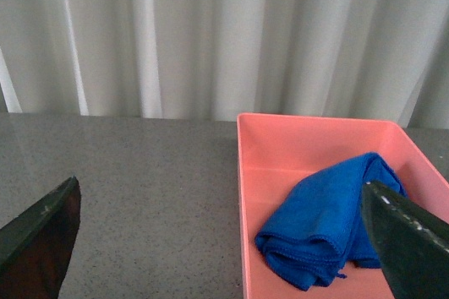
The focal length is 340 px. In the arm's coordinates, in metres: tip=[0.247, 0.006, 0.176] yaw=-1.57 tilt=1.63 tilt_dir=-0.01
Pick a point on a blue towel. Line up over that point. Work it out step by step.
Blue towel: at (326, 223)
Going straight down, the gripper lands: below the picture
Offset right in the picture ≈ 0.145 m
Offset up in the picture ≈ 0.200 m
Picture right, in the arm's axes = (cos(yaw), sin(yaw)) = (cos(-1.57), sin(-1.57)) = (0.001, -1.000)
Picture up, in the arm's axes = (-sin(yaw), cos(yaw)) = (1.000, 0.001)
Move = offset right * picture right + offset up * picture up = 0.145 * (0.001, -1.000) + 0.200 * (1.000, 0.001) = (0.200, -0.145) m
Goal = tip + move = (0.247, 0.006) + (0.200, -0.145) = (0.447, -0.139) m
Distance to move = sqrt(0.200^2 + (-0.145)^2) = 0.247 m
Already lined up (within 0.02 m)? 0.247 >= 0.02, so no
